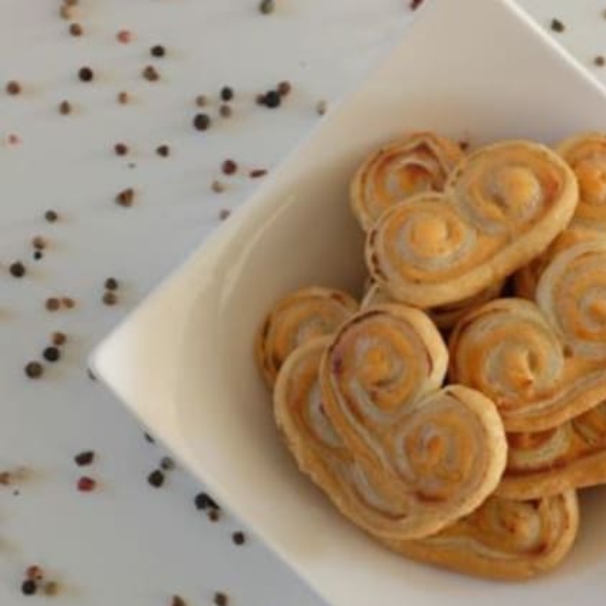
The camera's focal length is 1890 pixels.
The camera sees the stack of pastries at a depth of 0.587 m.
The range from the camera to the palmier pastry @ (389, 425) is 0.588 m.
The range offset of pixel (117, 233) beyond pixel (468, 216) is 0.103 m.
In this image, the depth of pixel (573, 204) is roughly 0.591 m.
